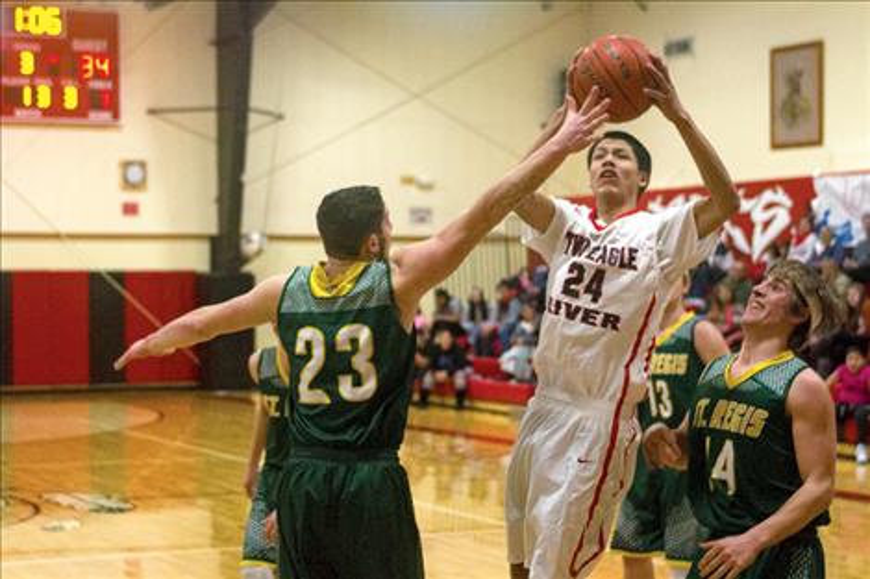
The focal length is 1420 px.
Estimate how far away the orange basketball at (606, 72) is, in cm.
460.2
